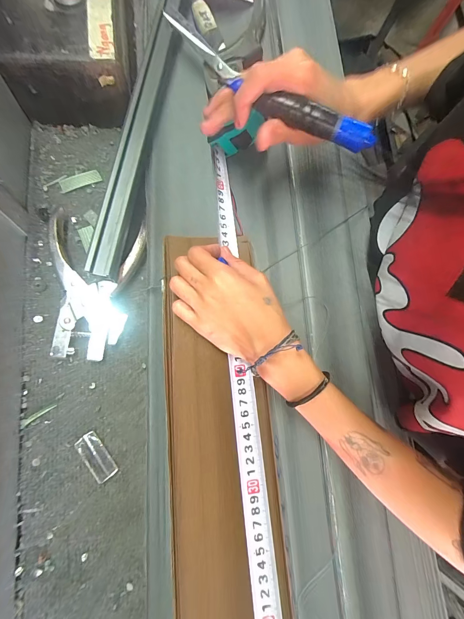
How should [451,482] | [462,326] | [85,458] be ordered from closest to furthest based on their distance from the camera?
[462,326] < [451,482] < [85,458]

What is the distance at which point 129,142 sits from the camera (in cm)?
30.3

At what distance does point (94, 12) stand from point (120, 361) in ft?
1.16

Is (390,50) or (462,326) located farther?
(390,50)

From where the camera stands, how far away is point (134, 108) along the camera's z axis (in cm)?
31.1

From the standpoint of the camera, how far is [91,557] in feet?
0.85

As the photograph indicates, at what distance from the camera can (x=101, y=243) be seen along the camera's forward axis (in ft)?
0.92

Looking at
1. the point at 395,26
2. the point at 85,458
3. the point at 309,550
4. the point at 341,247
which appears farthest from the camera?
the point at 395,26

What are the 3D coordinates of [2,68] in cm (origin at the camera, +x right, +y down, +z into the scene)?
(-21.5, -22.6, 27.2)

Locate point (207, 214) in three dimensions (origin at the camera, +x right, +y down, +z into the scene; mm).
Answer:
(-28, -107, 328)

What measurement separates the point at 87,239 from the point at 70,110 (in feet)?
0.48

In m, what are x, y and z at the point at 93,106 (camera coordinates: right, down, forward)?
(-0.155, -0.226, 0.324)

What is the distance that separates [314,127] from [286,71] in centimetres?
4.4

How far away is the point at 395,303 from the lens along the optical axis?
0.23 meters

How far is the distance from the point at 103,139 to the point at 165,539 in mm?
421

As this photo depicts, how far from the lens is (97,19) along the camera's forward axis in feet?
0.96

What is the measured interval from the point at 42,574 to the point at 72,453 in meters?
0.10

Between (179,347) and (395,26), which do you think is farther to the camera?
(395,26)

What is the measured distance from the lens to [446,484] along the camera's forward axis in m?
0.22

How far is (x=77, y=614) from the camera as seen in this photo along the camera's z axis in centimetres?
24.9

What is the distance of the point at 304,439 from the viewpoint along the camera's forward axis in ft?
0.89

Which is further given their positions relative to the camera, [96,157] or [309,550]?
[96,157]
